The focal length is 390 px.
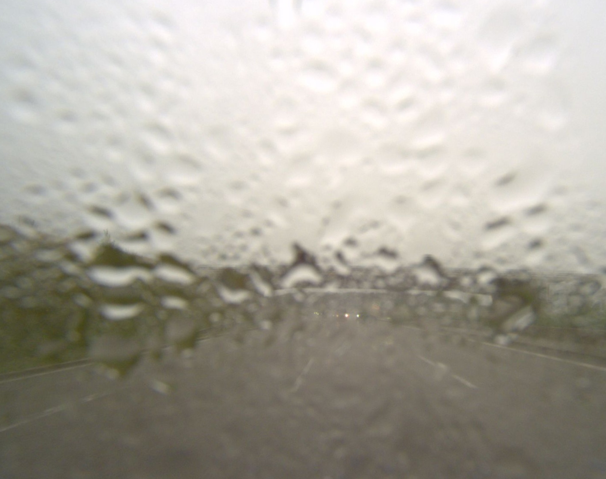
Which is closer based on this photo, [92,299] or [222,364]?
[222,364]

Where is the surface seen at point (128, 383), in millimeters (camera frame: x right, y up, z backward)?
(-4322, -3612, -9757)

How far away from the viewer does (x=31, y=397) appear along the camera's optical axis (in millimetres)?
8602

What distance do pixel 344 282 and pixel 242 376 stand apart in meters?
55.6

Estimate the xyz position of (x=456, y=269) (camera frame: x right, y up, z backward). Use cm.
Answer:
(2620, -500, -6403)

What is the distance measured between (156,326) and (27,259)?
8.79 m

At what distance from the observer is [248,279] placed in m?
71.8

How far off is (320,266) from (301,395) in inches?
2403

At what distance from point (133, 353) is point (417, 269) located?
5479cm

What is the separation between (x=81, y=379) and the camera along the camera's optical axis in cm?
1097

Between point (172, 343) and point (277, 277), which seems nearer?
point (172, 343)

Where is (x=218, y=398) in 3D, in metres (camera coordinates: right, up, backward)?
(-1.68, -3.18, -7.64)

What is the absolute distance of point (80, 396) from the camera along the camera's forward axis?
27.7 ft

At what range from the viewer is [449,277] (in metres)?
63.7

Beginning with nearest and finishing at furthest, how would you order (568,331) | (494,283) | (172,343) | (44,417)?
(44,417) → (568,331) → (172,343) → (494,283)

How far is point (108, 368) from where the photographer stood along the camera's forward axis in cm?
1295

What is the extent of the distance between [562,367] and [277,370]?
26.7 feet

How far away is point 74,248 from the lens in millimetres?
37505

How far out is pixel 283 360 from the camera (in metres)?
13.5

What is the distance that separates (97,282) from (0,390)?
23.5 metres

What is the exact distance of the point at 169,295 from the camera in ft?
133

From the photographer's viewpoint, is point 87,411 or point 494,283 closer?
point 87,411

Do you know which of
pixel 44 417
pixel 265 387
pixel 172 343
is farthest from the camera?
pixel 172 343
